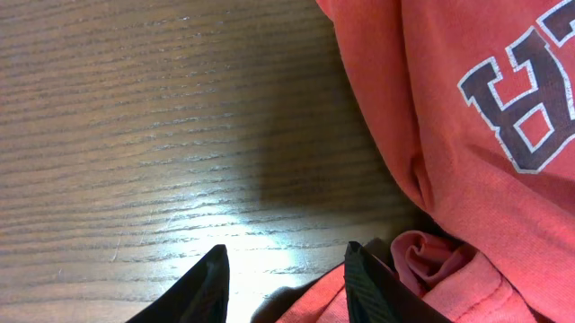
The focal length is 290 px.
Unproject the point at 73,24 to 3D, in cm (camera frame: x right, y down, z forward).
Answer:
(-8.8, -5.7, 12.0)

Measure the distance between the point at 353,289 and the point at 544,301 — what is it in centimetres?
8.4

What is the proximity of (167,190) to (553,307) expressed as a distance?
0.526 feet

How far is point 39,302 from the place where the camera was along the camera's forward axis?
13.7 centimetres

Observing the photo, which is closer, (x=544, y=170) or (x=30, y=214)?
(x=544, y=170)

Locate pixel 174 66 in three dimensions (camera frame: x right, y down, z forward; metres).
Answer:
(-0.046, -0.039, 0.121)

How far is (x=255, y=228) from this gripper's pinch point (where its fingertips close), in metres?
0.037

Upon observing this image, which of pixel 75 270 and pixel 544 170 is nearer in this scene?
pixel 544 170

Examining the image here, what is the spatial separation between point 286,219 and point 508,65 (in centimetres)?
10.4

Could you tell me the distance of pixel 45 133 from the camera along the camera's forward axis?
0.126 meters

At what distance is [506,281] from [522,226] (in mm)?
23

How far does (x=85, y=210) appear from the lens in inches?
5.13

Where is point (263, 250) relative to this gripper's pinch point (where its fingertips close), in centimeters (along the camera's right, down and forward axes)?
(-0.9, 0.6, 3.5)

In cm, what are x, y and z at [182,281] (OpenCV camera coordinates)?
(-2.4, 2.9, 6.9)

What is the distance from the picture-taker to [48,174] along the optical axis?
129mm

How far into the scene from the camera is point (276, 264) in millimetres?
131

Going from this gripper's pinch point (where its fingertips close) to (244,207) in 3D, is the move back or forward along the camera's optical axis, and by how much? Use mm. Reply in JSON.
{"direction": "forward", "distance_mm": 33}

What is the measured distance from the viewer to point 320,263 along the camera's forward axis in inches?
5.12

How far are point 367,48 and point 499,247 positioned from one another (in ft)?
0.283

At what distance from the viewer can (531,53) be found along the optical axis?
0.343 feet

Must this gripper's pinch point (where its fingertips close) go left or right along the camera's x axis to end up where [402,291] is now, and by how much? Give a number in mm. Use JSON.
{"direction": "right", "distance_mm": 26}

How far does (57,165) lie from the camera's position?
128mm

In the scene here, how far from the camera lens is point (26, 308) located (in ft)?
0.450

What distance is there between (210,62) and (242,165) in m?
0.045
